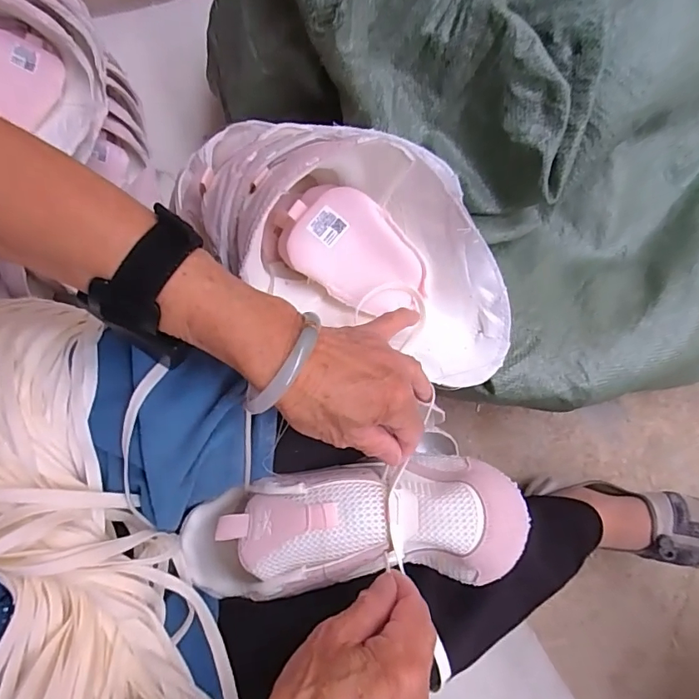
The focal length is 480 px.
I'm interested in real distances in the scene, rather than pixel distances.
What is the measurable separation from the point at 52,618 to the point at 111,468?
0.290 feet

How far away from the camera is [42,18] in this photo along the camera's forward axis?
523 mm

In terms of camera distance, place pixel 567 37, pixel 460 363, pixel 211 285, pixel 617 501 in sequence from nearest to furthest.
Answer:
1. pixel 211 285
2. pixel 460 363
3. pixel 567 37
4. pixel 617 501

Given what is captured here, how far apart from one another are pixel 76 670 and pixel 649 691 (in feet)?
2.322

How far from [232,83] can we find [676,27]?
1.665 ft

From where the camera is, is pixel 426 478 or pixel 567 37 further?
pixel 567 37

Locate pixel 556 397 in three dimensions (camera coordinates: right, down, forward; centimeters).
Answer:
(23.4, 5.4, 54.2)

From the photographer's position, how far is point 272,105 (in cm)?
60.6

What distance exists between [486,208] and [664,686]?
2.206 feet

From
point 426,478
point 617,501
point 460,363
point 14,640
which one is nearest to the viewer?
point 14,640

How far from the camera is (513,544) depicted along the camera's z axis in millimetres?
315

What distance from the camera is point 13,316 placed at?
12.93 inches

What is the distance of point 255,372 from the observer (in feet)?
0.833

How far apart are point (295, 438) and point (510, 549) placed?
0.159 meters

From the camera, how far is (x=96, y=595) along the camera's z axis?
0.940 feet

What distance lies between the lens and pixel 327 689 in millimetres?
236

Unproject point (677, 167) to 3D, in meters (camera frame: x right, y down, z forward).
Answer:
(0.442, -0.245, 0.644)

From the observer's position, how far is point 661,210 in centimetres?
64.7

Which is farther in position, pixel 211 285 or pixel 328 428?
pixel 328 428

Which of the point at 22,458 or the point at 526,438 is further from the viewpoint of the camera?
the point at 526,438

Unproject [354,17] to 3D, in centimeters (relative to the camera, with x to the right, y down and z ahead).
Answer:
(0.4, -30.9, 44.6)

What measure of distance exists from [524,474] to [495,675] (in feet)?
0.851

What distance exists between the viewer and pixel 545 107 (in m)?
0.519
